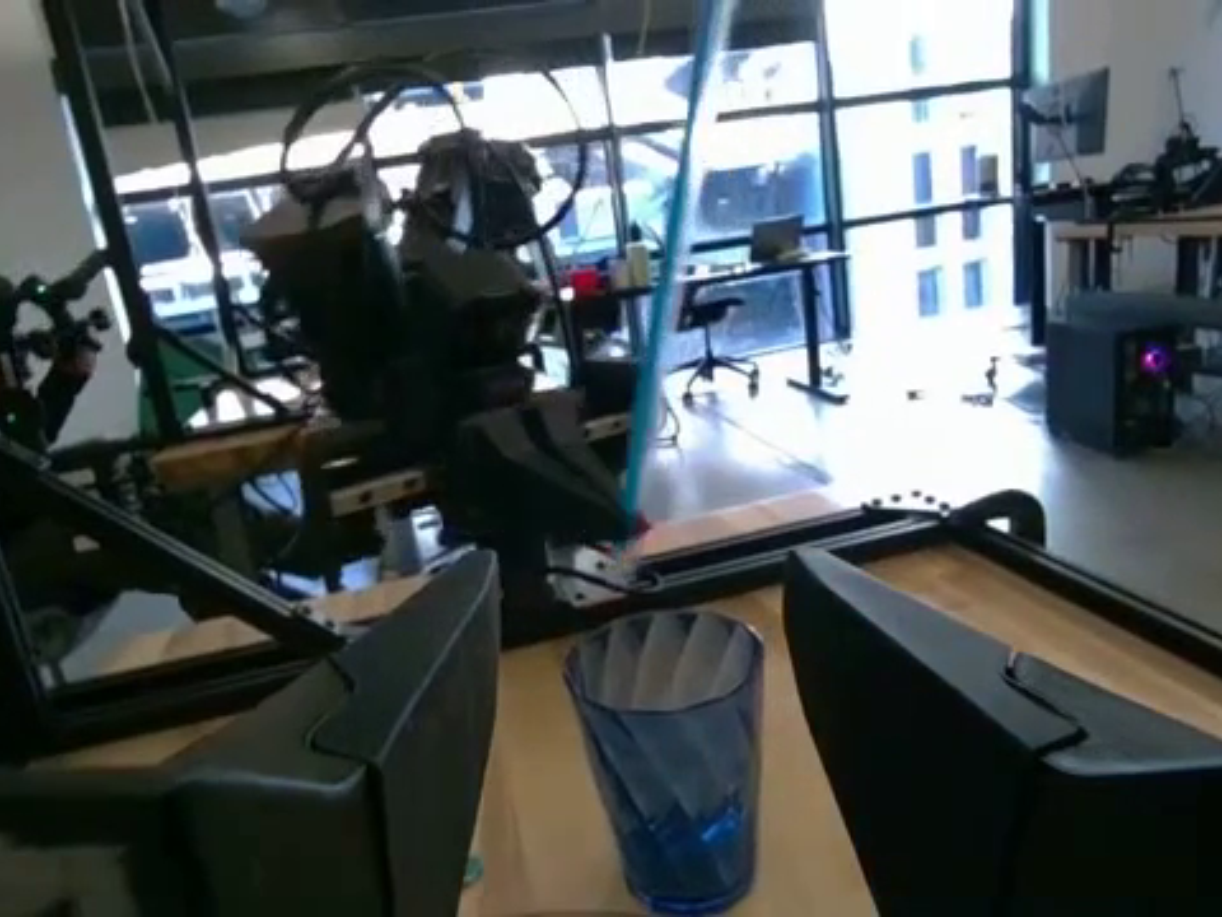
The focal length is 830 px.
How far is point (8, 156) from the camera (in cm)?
314.0
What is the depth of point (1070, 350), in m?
3.174
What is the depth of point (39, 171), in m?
3.173
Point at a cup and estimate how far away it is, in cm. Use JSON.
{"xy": [660, 739], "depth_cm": 33.1}
